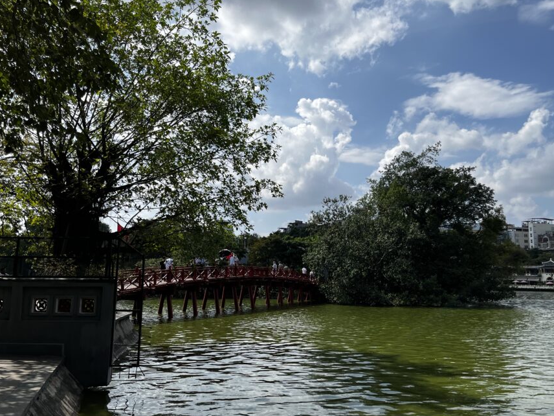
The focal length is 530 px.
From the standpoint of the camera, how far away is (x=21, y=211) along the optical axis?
62.7 feet

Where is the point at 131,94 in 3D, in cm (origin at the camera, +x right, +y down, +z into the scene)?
(-505, -393, 1839)

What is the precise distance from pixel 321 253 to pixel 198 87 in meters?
30.1

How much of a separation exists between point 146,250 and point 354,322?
40.6ft

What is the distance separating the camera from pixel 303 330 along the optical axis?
2414cm

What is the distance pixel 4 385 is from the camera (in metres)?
7.69

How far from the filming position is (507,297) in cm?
4677

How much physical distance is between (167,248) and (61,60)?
1253 centimetres

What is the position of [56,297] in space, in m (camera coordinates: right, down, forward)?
(-4.33, 1.76, 10.47)

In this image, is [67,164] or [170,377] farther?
[67,164]

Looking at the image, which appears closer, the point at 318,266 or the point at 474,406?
the point at 474,406

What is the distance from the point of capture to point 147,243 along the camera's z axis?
69.1ft

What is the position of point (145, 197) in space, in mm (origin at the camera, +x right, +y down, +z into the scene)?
(-4967, -404, 20070)

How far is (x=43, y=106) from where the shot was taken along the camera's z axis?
10028 mm

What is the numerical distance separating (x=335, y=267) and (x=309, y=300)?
4.26 m

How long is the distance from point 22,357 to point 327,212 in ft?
137

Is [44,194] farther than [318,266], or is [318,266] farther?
[318,266]

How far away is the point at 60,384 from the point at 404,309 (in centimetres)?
3325

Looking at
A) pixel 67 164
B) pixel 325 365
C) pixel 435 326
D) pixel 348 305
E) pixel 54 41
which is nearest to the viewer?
pixel 54 41

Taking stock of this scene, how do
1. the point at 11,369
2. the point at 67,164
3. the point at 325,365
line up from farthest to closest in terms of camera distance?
the point at 67,164, the point at 325,365, the point at 11,369

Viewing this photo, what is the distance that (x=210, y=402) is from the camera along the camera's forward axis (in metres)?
10.3

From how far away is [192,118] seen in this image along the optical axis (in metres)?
19.7

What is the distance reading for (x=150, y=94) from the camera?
18.6 m
